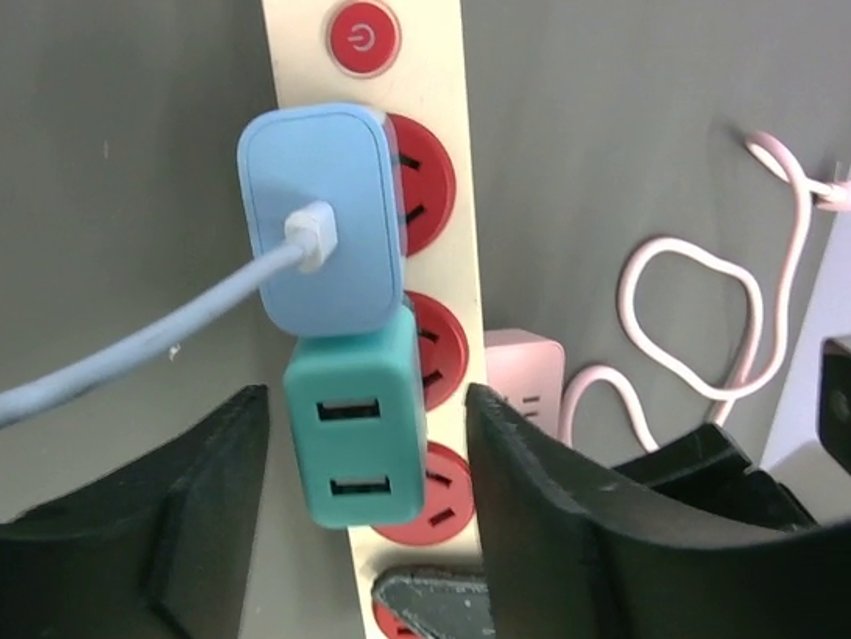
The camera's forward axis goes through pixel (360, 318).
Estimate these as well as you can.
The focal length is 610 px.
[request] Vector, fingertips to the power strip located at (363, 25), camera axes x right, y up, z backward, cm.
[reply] (0.0, 8.3, 1.8)
